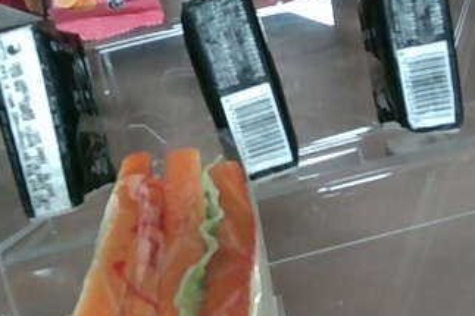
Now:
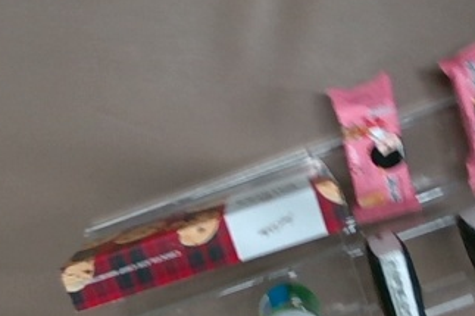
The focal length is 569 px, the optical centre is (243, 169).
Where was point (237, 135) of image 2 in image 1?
out of view
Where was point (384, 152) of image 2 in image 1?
out of view
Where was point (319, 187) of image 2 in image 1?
out of view
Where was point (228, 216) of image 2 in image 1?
out of view
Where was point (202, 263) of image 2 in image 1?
out of view
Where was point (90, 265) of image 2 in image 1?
out of view
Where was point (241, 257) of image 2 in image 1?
out of view
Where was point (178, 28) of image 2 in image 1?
out of view
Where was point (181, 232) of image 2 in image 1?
out of view
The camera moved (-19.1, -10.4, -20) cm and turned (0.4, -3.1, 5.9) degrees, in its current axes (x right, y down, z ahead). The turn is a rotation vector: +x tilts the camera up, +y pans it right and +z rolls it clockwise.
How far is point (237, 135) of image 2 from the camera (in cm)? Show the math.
Same point in image 1: out of view, so can't triangulate
Depth ≈ 55.6 cm
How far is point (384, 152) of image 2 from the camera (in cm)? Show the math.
Same point in image 1: out of view, so can't triangulate
Depth ≈ 48.8 cm
